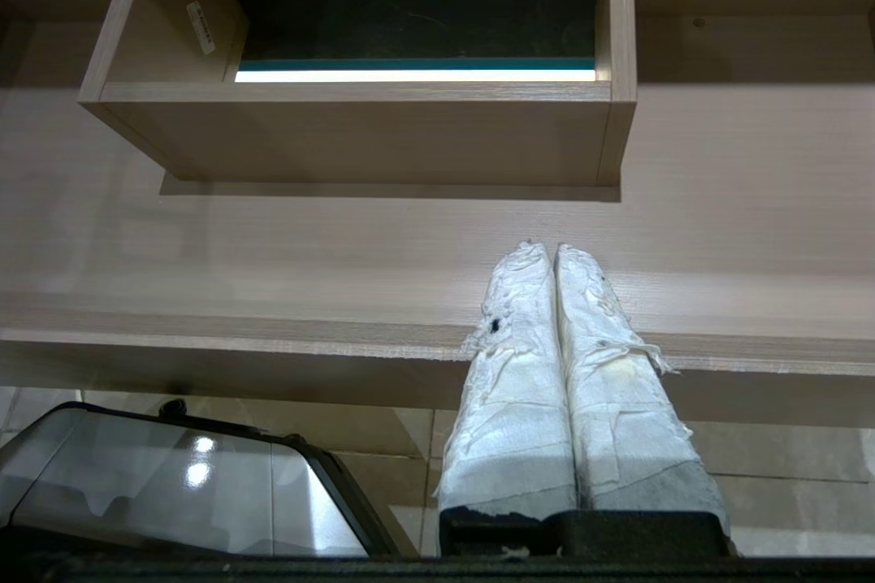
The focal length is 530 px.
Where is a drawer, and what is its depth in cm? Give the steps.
Location: (440, 133)
Endpoints: (81, 92), (634, 92)
Span in the image = 634 - 81 = 553 px
True span ≈ 41.2 cm
Depth = focal length · true span / span in the image = 530 · 41.2 / 553 = 39.5 cm
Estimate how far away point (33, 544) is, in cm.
42.7
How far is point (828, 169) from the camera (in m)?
0.47
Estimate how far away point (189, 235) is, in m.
0.49
